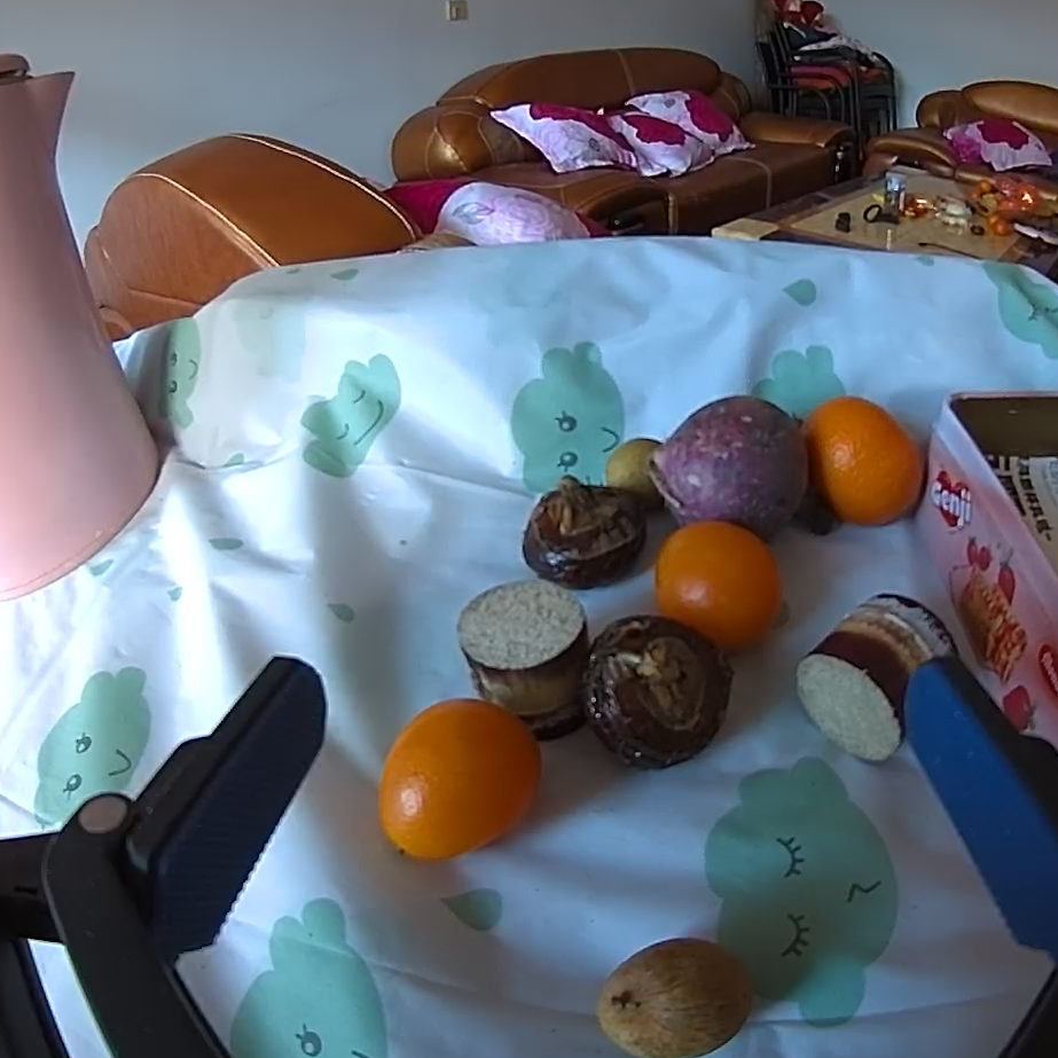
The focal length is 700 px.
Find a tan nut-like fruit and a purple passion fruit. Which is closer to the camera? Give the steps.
Tan nut-like fruit: at (672, 998), depth ≈ 9.9 cm
Purple passion fruit: at (729, 462), depth ≈ 20.9 cm
Depths: 9.9 < 20.9
Closer: tan nut-like fruit
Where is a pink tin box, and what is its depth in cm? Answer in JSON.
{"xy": [1001, 597], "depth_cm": 17.3}
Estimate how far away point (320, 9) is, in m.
1.915
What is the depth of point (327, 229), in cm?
101.9
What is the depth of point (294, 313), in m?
0.296
